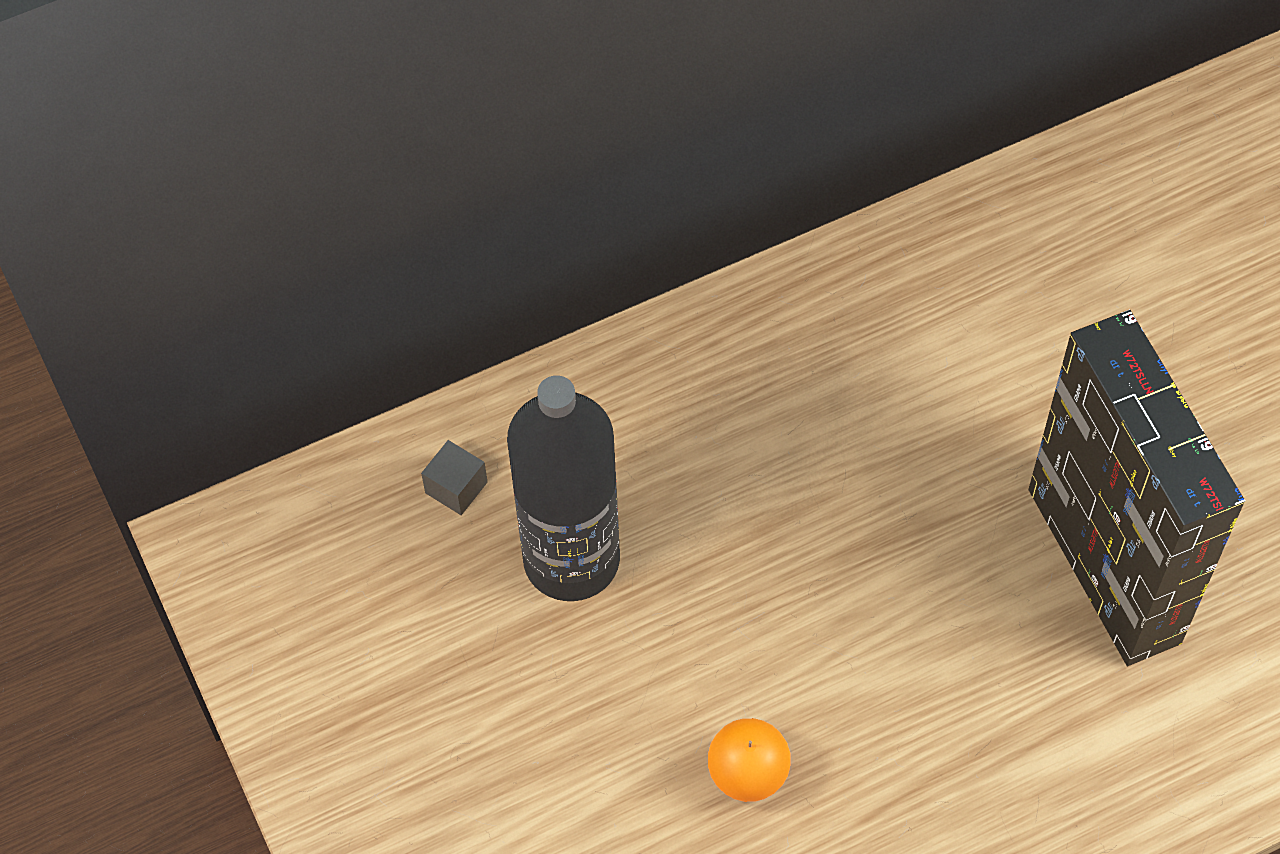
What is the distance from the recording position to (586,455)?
2057 mm

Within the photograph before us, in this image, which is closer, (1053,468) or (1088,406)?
(1088,406)

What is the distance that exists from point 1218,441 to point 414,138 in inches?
30.94

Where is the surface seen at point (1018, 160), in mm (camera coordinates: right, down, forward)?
(371, -261, 2484)

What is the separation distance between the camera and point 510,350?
2.63 m

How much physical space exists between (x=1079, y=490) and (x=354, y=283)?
0.70 m

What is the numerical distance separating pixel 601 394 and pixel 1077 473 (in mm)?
461

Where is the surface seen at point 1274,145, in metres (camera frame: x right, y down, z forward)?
(0.623, -0.276, 2.488)

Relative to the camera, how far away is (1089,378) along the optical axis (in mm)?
2059

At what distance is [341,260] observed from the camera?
7.689ft

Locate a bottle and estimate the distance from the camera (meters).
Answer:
(565, 491), 2.076 meters

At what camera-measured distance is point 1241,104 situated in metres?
2.51

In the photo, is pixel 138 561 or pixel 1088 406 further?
pixel 138 561

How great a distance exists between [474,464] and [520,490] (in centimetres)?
18.6

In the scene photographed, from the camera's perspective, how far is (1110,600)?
7.250 feet

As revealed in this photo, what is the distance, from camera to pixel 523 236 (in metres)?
2.45

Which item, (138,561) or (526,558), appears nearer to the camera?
(526,558)

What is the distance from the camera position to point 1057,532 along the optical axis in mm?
2280
